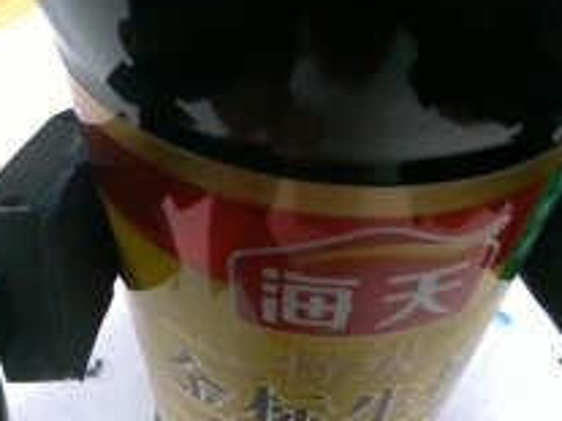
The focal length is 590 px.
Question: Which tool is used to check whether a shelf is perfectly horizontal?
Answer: A spirit level

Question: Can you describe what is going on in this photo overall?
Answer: A dark, glossy container with a red, gold and pale yellow label printed with Chinese characters fills most of the close-up view. Black gripper jaws are on either side of it, and a white surface shows behind.

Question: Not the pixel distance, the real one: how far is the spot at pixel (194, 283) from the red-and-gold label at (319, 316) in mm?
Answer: 17mm.

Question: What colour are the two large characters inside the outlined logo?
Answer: The two large characters in the logo are white.

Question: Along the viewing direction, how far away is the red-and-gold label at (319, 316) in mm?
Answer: 75mm.

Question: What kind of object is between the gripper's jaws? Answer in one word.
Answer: Bottle

